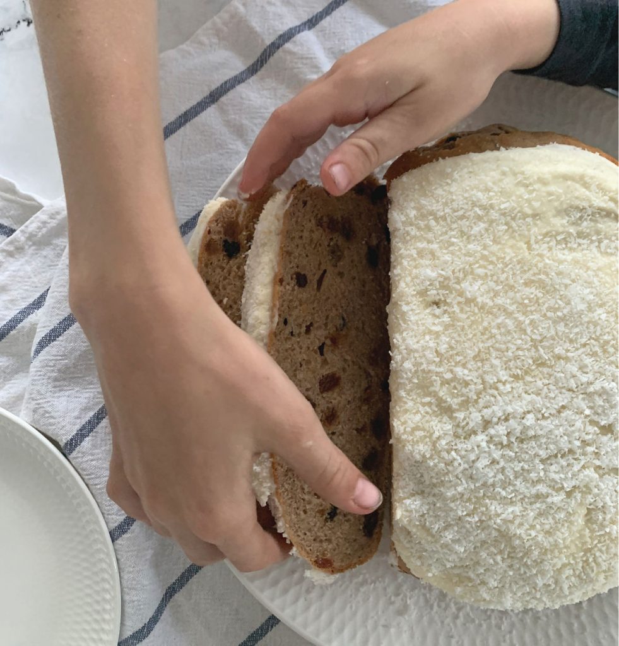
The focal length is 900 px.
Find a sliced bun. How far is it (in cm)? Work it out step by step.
Location: (327, 349)
Edges: (317, 187), (337, 571)
Size in pixels = sqrt((337 - 317)**2 + (571 - 187)**2) = 385 px
Physical size ~ 16.5 cm
Distance from the camera = focal length * physical size / size in pixels = 900 * 16.5 / 385 = 38.6 cm
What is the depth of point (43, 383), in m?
0.436
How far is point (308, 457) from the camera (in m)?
0.338
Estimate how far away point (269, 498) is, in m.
0.369
